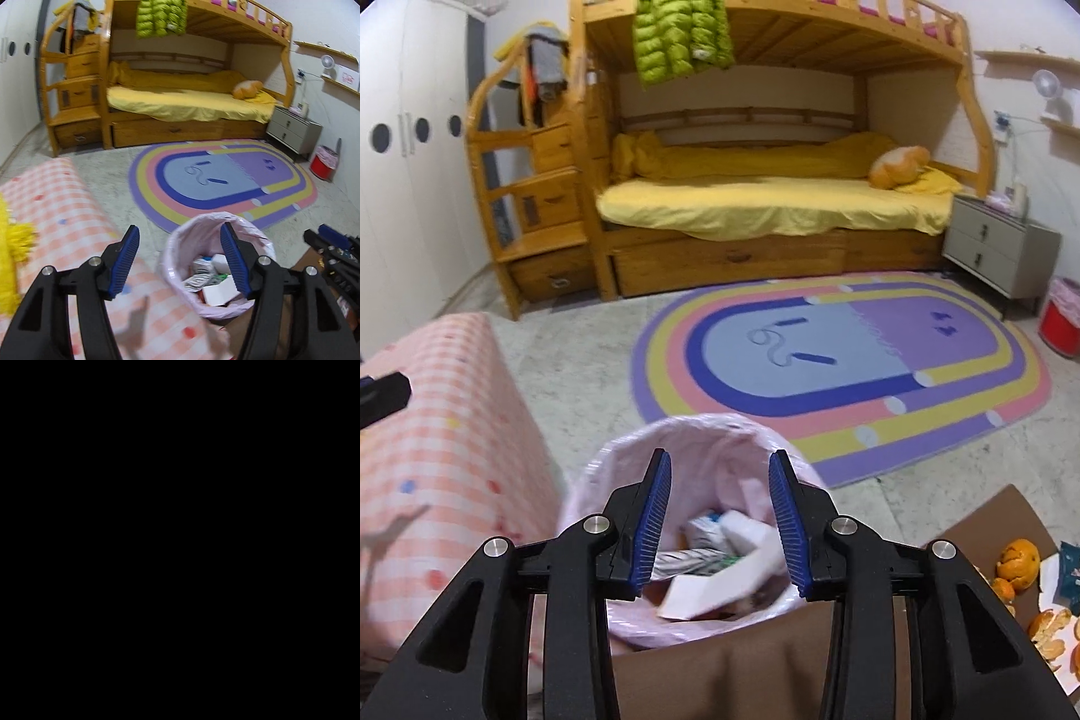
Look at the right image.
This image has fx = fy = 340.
Prompt: What distance is the lined bin at (625,460) from the camera at? (Unit: meters)
Response: 0.379 metres.

Prompt: How far is the spot at (770,222) to the lined bin at (625,460)? (Unit: meters)
Response: 1.061 metres.

Prompt: I want to know how far the spot at (709,116) is from the camera. (Unit: meters)
Response: 2.038 metres.

Prompt: Tell me how far it is between the spot at (925,295) and the spot at (709,116). (Unit: meters)
Response: 1.951 metres.

Prompt: Work out how far the spot at (786,665) is from the camera's viewpoint. (Unit: meters)
Response: 0.167 metres.

Prompt: Guess how far the spot at (925,295) is from the lens. (Unit: meters)
Response: 1.211 metres.

